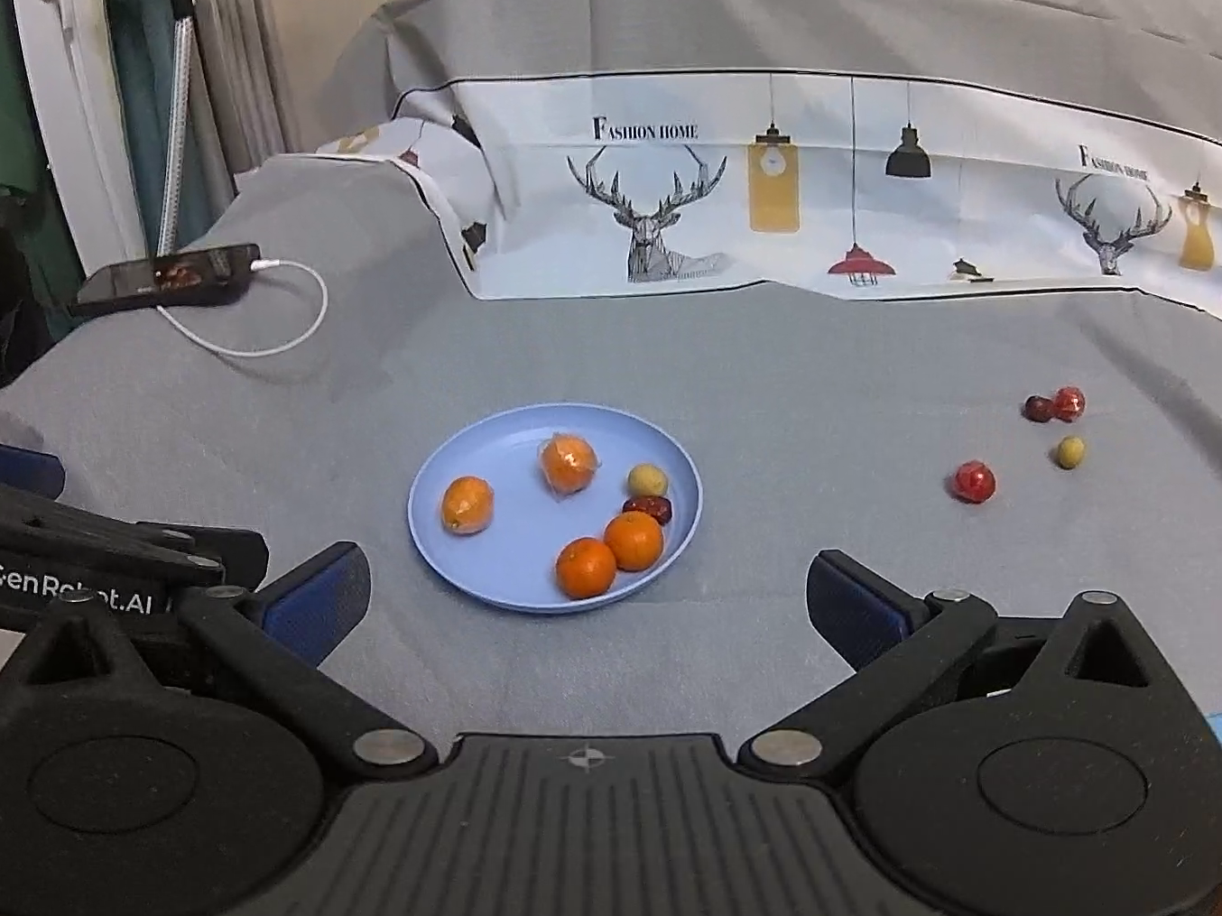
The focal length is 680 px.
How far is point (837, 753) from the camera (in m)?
0.056
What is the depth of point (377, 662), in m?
0.355
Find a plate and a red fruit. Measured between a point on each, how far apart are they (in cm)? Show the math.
Plate: pixel (503, 563), depth ≈ 41.8 cm
Red fruit: pixel (974, 482), depth ≈ 42.4 cm
Offset in the image plane ≈ 33.2 cm
Depth offset = 42.4 - 41.8 = 0.6 cm
Distance = √(offset in the image plane² + depth offset²) = √(33.2² + 0.6²) = 33.2 cm
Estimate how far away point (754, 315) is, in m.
0.655
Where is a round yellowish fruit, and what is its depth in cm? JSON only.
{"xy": [648, 482], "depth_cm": 45.3}
